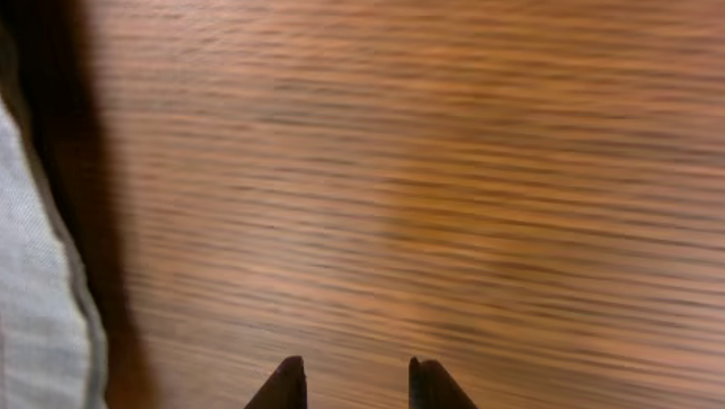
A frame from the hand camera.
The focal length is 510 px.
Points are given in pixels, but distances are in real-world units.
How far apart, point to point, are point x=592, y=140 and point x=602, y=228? 1.8 cm.
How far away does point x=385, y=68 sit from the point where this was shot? 9.5 cm.
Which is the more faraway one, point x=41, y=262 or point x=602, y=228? Point x=41, y=262.
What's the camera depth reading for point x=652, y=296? 10.1 cm.
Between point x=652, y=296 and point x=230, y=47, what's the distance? 9.8 cm.
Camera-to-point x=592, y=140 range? 9.1 cm.
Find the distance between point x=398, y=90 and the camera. 9.6 cm.
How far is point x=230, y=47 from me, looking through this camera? 10.1 cm.
